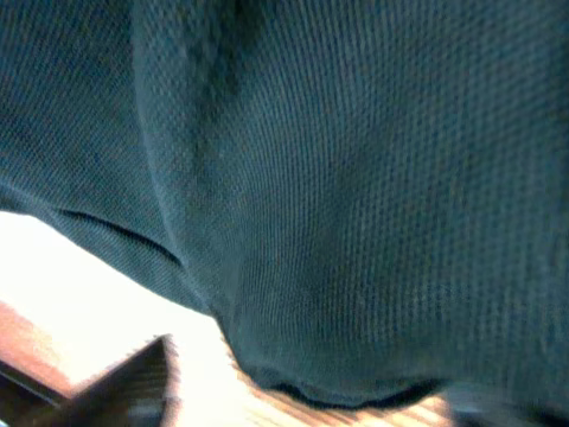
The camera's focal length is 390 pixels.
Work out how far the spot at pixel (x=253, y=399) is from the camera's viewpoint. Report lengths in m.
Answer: Roughly 0.155 m.
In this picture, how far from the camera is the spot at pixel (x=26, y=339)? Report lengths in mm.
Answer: Around 232 mm.
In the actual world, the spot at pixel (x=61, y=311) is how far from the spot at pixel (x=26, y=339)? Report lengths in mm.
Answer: Somewhere around 69 mm.
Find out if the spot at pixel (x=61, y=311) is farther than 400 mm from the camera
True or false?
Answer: False.
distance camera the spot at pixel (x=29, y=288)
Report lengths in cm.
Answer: Estimated at 18.7 cm.
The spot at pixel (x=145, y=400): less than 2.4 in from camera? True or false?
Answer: False.
